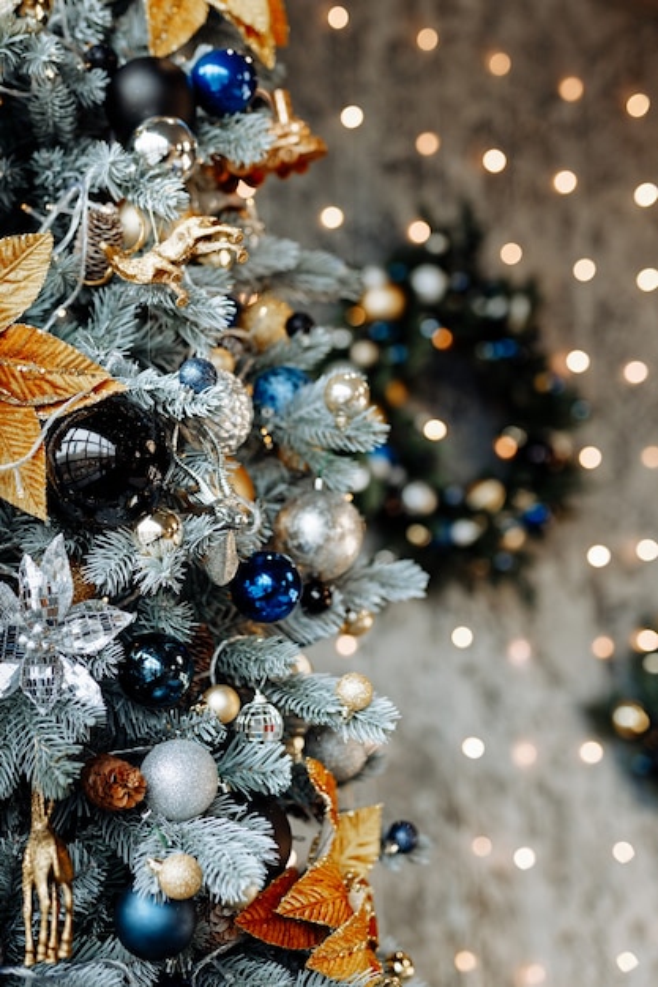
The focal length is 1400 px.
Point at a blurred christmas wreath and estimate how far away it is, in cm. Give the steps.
Position in the image: (463, 412)
Edge pixels: (434, 229), (488, 579)
Span in the image = √((488 - 434)² + (579 - 229)²) = 354 px
Real span ≈ 51.8 cm
Distance = focal length × real span / span in the image = 1400 × 51.8 / 354 = 204.9 cm
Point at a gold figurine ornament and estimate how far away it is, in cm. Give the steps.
Position in the image: (46, 888)
Edge pixels: (40, 792), (49, 962)
Span in the image = √((49 - 40)² + (962 - 792)²) = 170 px
Real span ≈ 12.8 cm
Distance = focal length × real span / span in the image = 1400 × 12.8 / 170 = 105.4 cm
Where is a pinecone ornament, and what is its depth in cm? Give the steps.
Position in the image: (112, 782)
Edge pixels: (82, 770), (144, 795)
Span in the image = √((144 - 82)² + (795 - 770)²) = 67 px
Real span ≈ 5.2 cm
Distance = focal length × real span / span in the image = 1400 × 5.2 / 67 = 108.7 cm
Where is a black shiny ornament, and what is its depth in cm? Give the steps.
Position in the image: (106, 464)
Edge pixels: (67, 519), (142, 412)
Span in the image = √((142 - 67)² + (519 - 412)²) = 131 px
Real span ≈ 10.1 cm
Distance = focal length × real span / span in the image = 1400 × 10.1 / 131 = 107.9 cm
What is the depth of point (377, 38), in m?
2.149
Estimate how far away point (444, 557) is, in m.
2.085
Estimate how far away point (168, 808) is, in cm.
108.9
